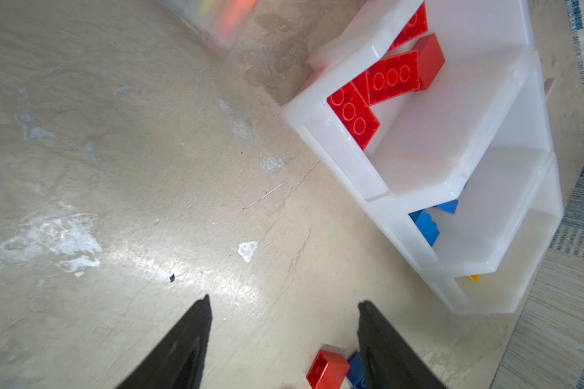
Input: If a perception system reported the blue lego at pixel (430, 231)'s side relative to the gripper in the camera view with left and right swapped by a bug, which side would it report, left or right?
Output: left
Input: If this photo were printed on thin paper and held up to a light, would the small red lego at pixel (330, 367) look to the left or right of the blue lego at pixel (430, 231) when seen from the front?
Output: left
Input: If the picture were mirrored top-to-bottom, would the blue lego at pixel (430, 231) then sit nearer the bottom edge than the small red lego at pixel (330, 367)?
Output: yes
